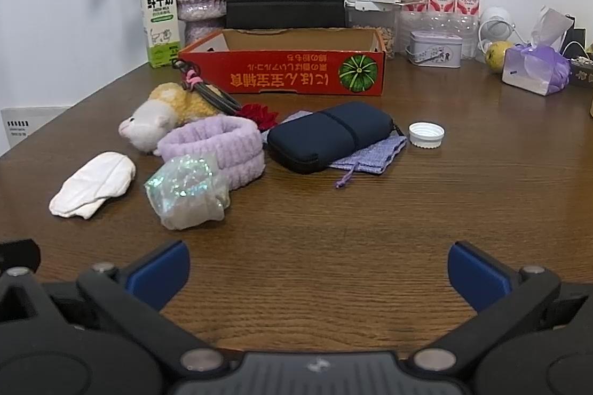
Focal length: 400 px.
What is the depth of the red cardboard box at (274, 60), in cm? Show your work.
Actual size ≈ 30.9 cm
Opposite edges: (186, 59), (384, 62)
Size in pixels = √((384 − 186)² + (62 − 59)²) = 198 px
Depth = focal length × actual size / size in pixels = 400 × 30.9 / 198 = 62.4 cm
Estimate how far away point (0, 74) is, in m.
1.048
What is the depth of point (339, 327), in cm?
22.5
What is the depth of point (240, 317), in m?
0.230
